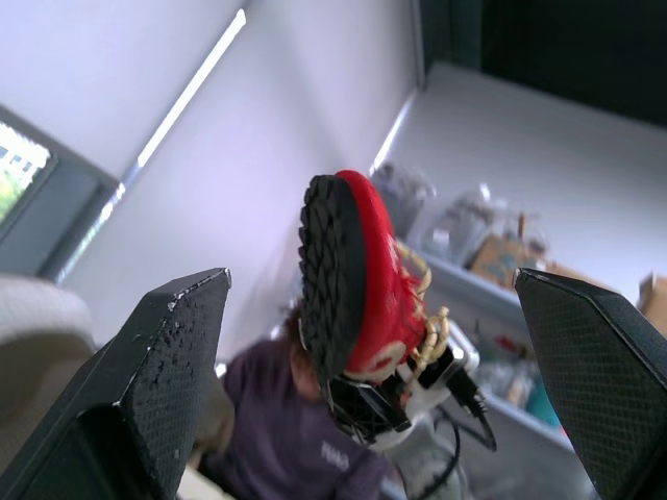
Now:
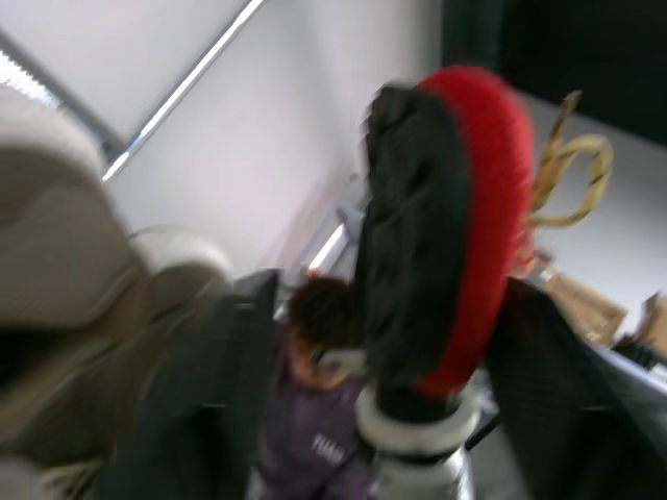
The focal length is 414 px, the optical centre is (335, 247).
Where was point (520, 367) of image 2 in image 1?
on the gripper
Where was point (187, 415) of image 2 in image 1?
on the gripper
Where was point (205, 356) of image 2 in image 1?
on the gripper
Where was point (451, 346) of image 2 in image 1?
on the gripper
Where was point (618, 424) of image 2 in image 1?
on the gripper
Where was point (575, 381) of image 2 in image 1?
on the gripper
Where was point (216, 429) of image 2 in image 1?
on the gripper
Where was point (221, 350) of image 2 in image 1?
on the gripper
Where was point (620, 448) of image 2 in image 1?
on the gripper
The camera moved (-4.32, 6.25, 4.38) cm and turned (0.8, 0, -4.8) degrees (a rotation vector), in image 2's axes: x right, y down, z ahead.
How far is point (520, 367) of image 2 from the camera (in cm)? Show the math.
Same point in image 1: it moves with the camera, so can't triangulate
Estimated depth ≈ 7.3 cm
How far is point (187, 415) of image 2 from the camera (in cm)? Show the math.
Same point in image 1: it moves with the camera, so can't triangulate
Estimated depth ≈ 5.9 cm
